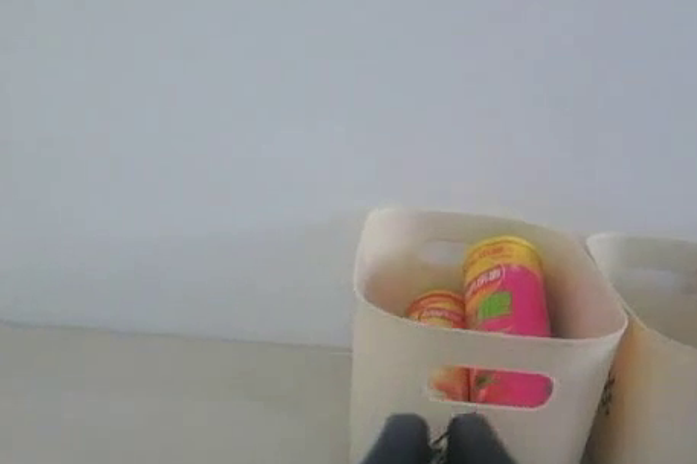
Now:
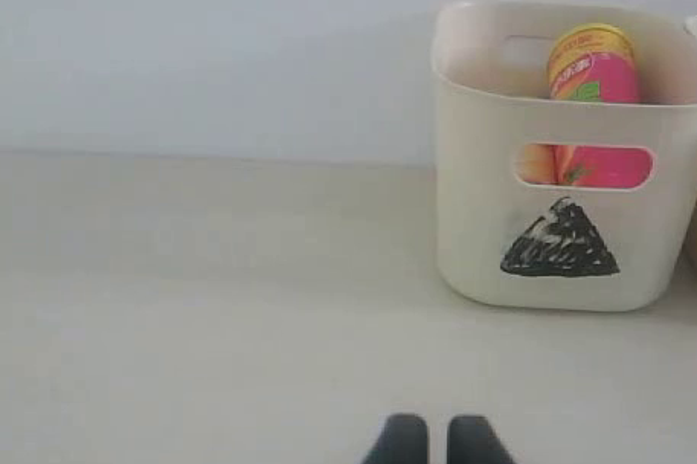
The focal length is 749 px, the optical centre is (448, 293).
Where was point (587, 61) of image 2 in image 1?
[499, 272]
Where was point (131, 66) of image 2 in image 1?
[59, 245]
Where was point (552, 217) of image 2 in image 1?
hidden
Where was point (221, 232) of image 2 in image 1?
[133, 420]
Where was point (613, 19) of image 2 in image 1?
[524, 232]
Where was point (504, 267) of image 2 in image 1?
out of view
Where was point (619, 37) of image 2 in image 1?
[529, 250]
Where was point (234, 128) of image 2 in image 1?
[157, 307]
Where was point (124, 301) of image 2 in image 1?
out of view
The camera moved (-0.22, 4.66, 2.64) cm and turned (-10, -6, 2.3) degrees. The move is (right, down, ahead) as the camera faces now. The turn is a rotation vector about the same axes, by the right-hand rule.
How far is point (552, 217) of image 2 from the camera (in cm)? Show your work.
Same point in image 1: hidden, so can't triangulate
Depth by eye ≈ 44.0 cm
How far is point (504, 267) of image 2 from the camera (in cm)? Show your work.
Same point in image 1: out of view, so can't triangulate
Depth by eye ≈ 46.4 cm
